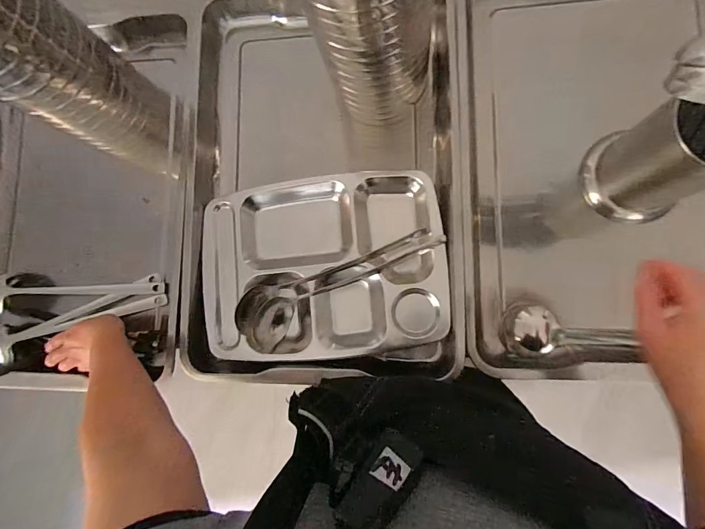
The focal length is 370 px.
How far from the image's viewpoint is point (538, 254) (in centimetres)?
68.2

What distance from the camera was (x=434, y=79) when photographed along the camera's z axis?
1.847 feet

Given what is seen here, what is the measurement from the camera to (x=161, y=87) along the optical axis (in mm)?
608

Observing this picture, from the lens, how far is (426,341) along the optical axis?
0.505 m

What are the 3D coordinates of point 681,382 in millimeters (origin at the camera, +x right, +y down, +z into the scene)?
(273, 98, 308)

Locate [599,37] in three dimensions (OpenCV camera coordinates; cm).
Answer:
(37.9, -34.8, 57.0)

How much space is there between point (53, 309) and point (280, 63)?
2.022ft

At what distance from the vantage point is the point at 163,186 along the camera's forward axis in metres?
0.608

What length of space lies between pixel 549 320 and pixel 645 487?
298 mm

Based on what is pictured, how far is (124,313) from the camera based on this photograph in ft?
1.895

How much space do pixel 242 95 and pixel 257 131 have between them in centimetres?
6.3

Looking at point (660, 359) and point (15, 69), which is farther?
point (15, 69)

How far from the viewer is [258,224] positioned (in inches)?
22.35

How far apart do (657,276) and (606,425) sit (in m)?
0.369

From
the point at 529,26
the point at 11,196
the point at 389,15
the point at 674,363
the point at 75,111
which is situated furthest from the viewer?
the point at 11,196

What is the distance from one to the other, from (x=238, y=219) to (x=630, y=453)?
2.230 ft

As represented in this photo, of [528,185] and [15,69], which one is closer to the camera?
[15,69]

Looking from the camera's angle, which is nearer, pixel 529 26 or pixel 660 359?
pixel 660 359

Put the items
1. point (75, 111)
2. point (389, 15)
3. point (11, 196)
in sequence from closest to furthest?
point (389, 15) → point (75, 111) → point (11, 196)

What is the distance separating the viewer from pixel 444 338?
0.509 meters

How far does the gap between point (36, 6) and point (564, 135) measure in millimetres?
747

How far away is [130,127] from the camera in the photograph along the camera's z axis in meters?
0.603

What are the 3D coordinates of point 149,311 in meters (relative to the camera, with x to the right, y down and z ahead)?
(-0.329, 0.076, 0.602)
